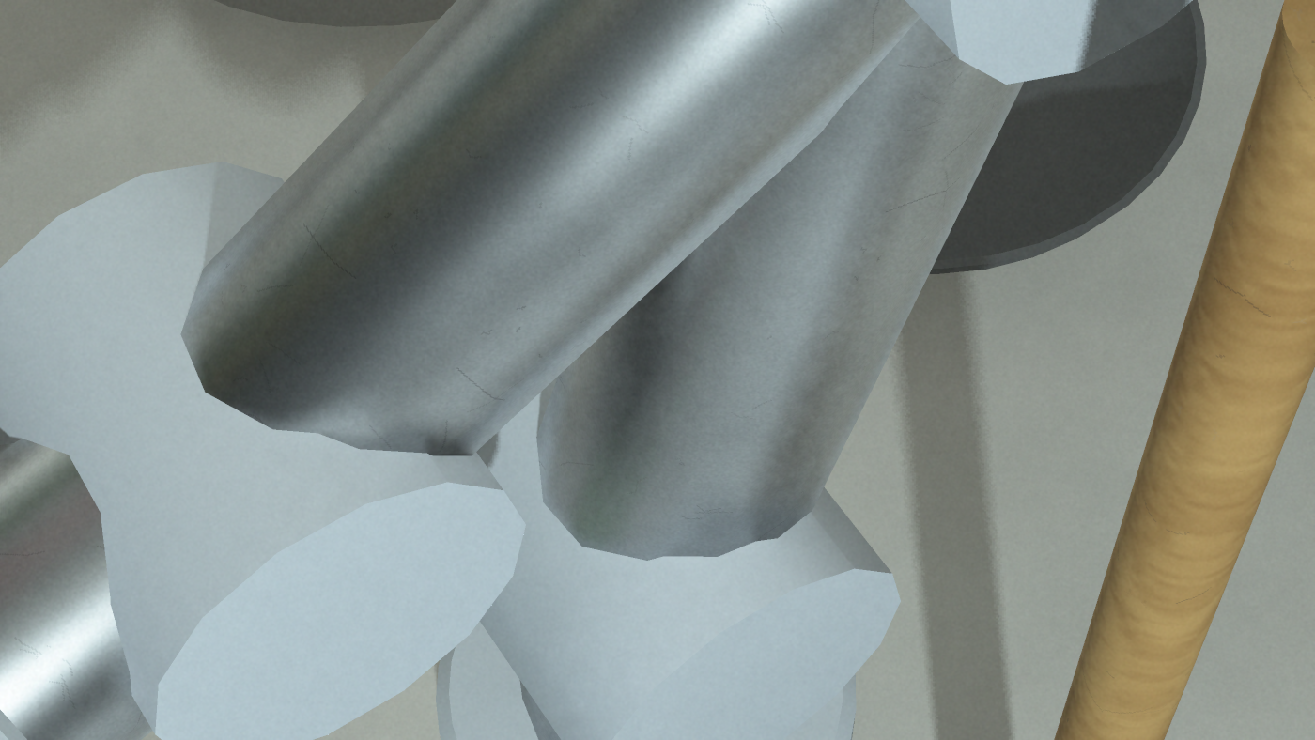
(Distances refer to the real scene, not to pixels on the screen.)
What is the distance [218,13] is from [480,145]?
42.6 cm

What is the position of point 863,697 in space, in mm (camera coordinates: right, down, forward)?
(61, 96, 742)

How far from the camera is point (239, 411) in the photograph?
1.688ft

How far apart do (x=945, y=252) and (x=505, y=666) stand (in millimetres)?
204

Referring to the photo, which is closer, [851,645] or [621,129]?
[621,129]

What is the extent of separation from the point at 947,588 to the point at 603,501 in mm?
209

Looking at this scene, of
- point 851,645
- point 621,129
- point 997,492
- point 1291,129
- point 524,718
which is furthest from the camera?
point 997,492

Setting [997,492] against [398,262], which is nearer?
[398,262]

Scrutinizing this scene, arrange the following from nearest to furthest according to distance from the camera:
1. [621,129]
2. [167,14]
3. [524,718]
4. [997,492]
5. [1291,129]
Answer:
[1291,129]
[621,129]
[524,718]
[997,492]
[167,14]

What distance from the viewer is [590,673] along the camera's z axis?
1.933ft

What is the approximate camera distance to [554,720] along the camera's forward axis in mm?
607

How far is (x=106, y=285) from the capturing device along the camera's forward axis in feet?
1.742

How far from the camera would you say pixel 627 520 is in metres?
0.580

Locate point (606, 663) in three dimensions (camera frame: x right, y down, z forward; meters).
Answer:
(-0.012, 0.068, 0.586)

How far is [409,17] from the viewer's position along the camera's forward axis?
85.4 centimetres

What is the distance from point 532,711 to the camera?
0.689m

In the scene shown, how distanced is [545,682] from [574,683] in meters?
0.014

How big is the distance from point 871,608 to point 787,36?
0.204m

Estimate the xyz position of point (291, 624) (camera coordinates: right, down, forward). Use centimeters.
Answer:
(-7.6, 5.3, 52.3)

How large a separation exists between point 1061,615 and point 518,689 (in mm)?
168

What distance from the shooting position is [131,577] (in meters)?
0.514

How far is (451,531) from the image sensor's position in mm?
533

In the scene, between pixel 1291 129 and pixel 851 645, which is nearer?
pixel 1291 129
